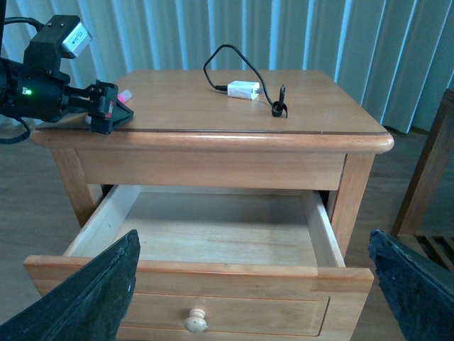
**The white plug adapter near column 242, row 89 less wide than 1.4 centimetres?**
No

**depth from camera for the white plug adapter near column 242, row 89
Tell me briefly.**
Somewhere near 47.5 centimetres.

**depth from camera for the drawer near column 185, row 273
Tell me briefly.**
Maybe 29.0 centimetres.

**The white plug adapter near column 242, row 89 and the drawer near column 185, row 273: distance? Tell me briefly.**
Estimated: 31.3 centimetres.

